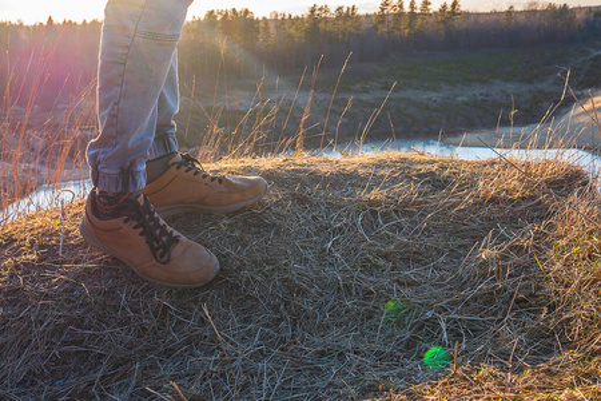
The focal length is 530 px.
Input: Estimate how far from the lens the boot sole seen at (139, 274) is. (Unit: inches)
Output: Close to 40.4 in.
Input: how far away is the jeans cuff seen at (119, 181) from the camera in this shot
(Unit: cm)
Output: Maybe 94.0 cm.
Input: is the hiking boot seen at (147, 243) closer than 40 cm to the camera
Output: nope
